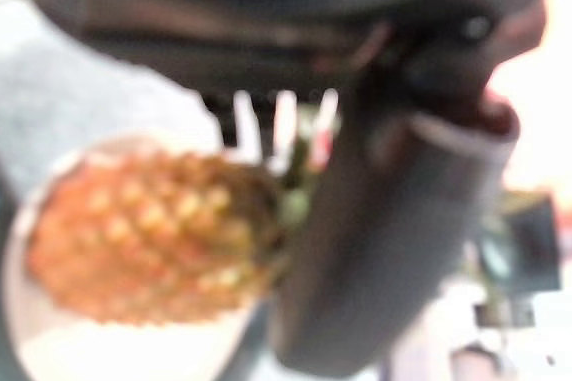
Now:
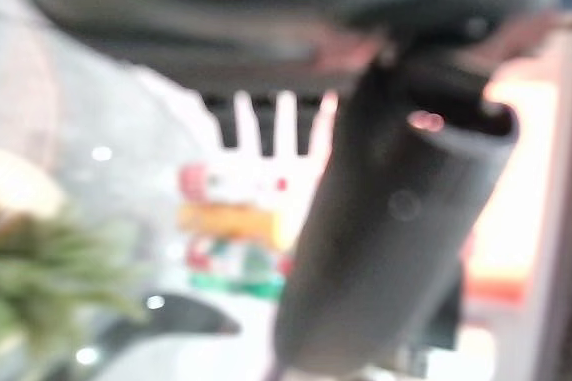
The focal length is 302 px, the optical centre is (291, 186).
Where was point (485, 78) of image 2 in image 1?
on the gripper
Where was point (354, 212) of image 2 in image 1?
on the gripper
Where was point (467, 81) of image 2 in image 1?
on the gripper
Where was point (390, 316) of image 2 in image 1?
on the gripper
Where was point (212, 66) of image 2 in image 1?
on the gripper
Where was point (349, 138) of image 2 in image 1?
on the gripper
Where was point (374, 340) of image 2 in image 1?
on the gripper
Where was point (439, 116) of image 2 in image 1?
on the gripper
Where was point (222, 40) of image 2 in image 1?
on the gripper
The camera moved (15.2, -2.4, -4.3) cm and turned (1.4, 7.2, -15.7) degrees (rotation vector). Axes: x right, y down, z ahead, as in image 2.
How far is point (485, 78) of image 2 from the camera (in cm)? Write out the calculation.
Same point in image 1: it moves with the camera, so can't triangulate
Depth ~ 5.5 cm
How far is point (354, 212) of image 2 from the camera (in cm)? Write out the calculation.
Same point in image 1: it moves with the camera, so can't triangulate
Depth ~ 6.3 cm
